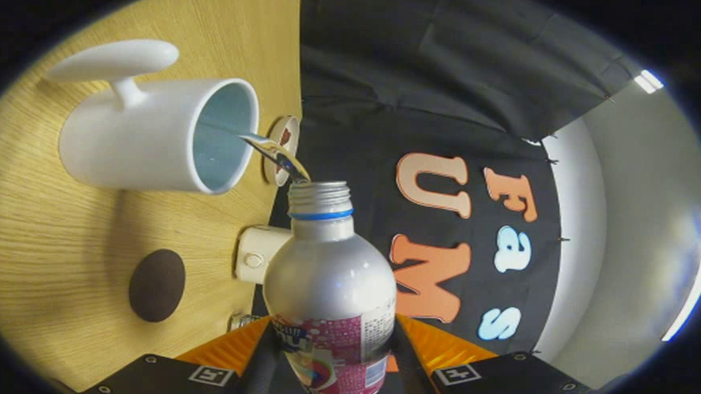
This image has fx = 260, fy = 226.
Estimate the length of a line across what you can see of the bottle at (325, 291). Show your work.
Physical span ≈ 6.0 cm
Edge pixels: (263, 290), (395, 293)
Span in the image = √((395 - 263)² + (293 - 290)²) = 132 px
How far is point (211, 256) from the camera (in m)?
0.38
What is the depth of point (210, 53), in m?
0.19
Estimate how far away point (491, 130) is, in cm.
92.6
